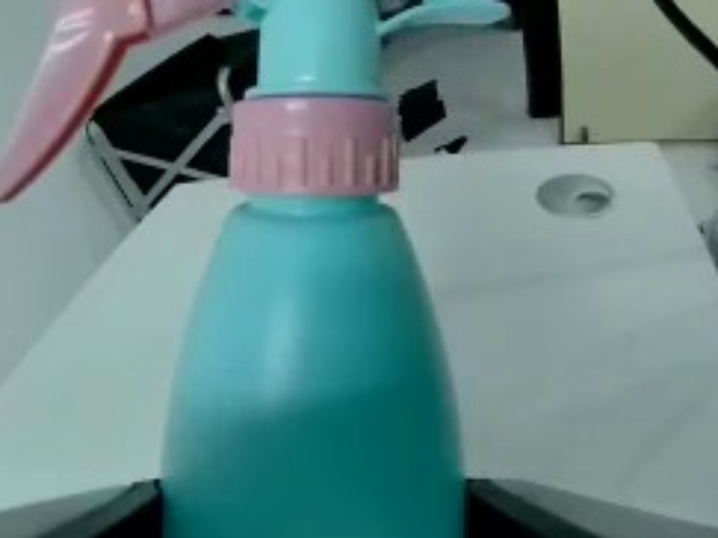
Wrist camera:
Quick question, how long is the pink collar at (317, 149)? Reply in plain English.
It comes to about 2.6 cm.
depth of the pink collar at (317, 149)
Reply in plain English.
It's roughly 6.5 cm from the lens.
Any idea how wide the pink collar at (317, 149) is? Reply in plain English.
That'd be about 1.5 cm.
